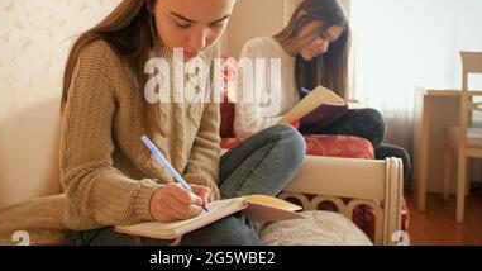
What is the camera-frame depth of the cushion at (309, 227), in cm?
80.1
